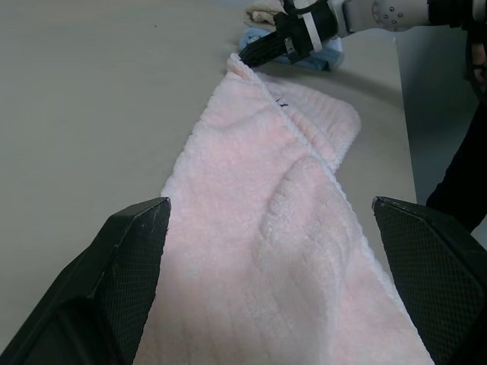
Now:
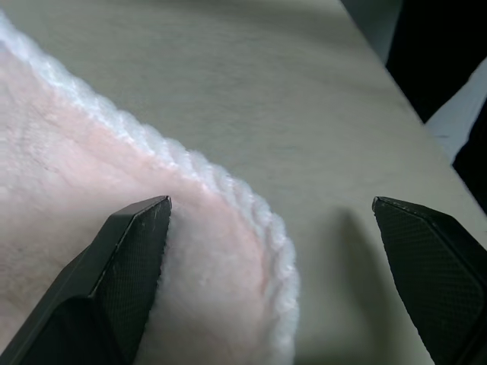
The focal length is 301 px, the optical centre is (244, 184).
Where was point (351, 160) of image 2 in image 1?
[358, 157]
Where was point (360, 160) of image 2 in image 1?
[362, 159]
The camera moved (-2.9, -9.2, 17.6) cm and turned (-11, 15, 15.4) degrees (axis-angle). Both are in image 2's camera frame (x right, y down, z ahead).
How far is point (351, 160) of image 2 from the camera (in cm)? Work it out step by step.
Same point in image 1: (358, 157)
Lens distortion: small
Without the rotation = (358, 157) rotated by (11, -15, -15.4) degrees = (259, 82)
Parallax in x = 259 - 351 = -92 px
Pixels from centre = 259 - 244 = 15 px
Depth = (focal length · move right - pixels from centre · move ahead) / parallax = (301 · (-2.9) - 15 · 17.6) / (-92) = (-872.9 - 264) / (-92) = -1136.9 / (-92) = 12.4 cm
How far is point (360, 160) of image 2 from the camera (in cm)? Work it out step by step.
Same point in image 1: (362, 159)
Lens distortion: small
Without the rotation = (362, 159) rotated by (11, -15, -15.4) degrees = (263, 83)
Parallax in x = 263 - 360 = -97 px
Pixels from centre = 263 - 244 = 19 px
Depth = (focal length · move right - pixels from centre · move ahead) / parallax = (301 · (-2.9) - 19 · 17.6) / (-97) = (-872.9 - 334.4) / (-97) = -1207.3 / (-97) = 12.4 cm
